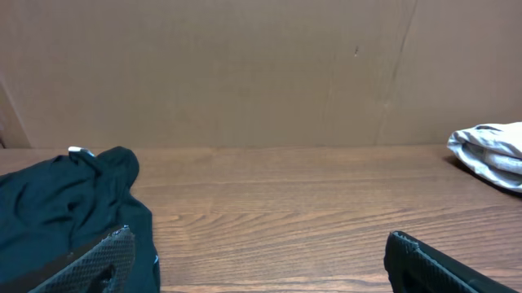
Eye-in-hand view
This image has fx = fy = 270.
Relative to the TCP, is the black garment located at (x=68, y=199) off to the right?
no
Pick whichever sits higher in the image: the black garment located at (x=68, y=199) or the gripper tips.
the black garment located at (x=68, y=199)
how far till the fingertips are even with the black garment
8.3 in
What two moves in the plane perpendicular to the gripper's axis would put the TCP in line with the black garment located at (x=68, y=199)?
left by 10.1 in; down by 5.7 in
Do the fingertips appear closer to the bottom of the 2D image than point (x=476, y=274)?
no
